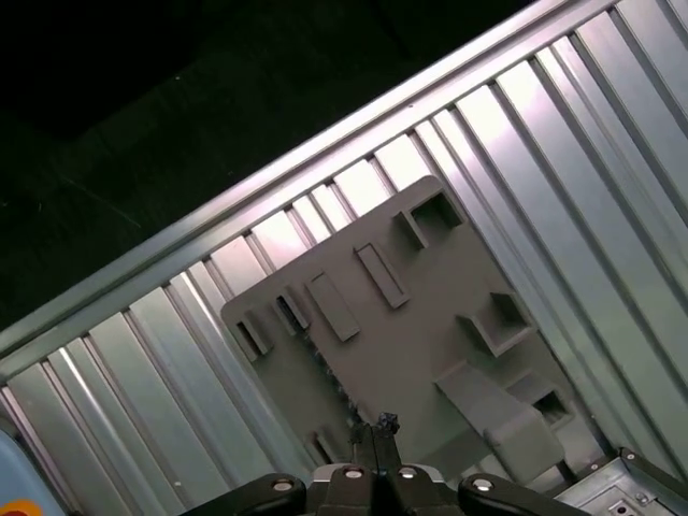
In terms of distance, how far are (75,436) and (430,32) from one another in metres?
1.186

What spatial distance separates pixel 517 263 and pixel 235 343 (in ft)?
0.787

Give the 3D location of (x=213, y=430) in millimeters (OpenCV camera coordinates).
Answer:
(-105, 136, 346)

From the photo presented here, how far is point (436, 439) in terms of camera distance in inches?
13.50

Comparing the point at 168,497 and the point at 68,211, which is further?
the point at 68,211

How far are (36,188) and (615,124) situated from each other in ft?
4.316

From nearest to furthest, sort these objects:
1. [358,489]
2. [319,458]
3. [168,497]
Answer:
1. [358,489]
2. [319,458]
3. [168,497]

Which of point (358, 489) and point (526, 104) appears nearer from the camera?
point (358, 489)

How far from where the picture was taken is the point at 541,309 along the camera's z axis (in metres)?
0.351

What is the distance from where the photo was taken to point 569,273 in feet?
1.150

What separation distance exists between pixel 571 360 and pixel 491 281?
9.6cm

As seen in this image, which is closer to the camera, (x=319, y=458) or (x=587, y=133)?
(x=319, y=458)

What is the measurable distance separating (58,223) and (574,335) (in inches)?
49.14

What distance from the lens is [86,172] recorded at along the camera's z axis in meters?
1.137

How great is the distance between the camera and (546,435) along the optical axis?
0.671ft

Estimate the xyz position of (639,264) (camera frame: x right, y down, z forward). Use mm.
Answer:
(247, 1, 351)

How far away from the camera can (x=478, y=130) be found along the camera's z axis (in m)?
0.353

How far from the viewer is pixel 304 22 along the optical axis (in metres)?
1.149

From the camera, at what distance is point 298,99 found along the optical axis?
1.138 metres

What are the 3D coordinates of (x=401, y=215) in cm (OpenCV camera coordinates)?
(4.4, -3.6, 31.5)

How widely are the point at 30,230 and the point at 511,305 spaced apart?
1273 millimetres

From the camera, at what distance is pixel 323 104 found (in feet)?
3.722

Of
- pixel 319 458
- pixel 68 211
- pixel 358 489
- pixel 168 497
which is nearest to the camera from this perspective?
pixel 358 489
